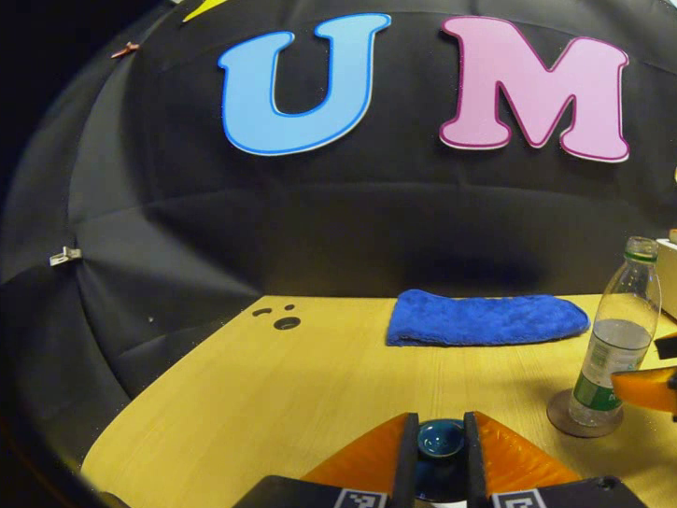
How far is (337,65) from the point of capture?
0.416 metres

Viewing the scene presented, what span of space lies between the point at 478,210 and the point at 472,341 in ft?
0.812

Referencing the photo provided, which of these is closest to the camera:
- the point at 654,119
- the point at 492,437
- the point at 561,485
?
the point at 561,485

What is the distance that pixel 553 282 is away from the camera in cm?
46.4

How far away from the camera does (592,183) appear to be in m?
0.363

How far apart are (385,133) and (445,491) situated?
500 mm

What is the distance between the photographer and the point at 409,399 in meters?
0.307

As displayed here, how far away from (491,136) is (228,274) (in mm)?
633

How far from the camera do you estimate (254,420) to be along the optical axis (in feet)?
0.981

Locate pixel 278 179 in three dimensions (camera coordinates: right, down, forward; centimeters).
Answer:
(-11.8, -15.4, 53.8)

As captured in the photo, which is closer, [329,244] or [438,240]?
[438,240]

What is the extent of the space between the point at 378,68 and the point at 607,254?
0.574 m

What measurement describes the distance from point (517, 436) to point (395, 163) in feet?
1.515

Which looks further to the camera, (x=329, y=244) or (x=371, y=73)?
(x=329, y=244)

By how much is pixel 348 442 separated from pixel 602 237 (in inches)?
22.30

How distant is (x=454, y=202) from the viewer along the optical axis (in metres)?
0.466

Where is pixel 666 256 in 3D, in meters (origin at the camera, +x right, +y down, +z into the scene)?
(0.614, -0.020, 0.313)

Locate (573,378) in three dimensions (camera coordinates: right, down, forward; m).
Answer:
(0.285, 0.178, 0.256)

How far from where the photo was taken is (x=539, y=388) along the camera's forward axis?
263 millimetres

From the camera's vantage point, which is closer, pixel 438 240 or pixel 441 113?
pixel 441 113

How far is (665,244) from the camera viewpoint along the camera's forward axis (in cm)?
31.8

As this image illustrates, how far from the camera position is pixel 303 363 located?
422 millimetres

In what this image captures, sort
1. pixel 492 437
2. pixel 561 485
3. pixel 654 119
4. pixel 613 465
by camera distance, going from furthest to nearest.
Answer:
pixel 654 119 > pixel 613 465 > pixel 492 437 > pixel 561 485
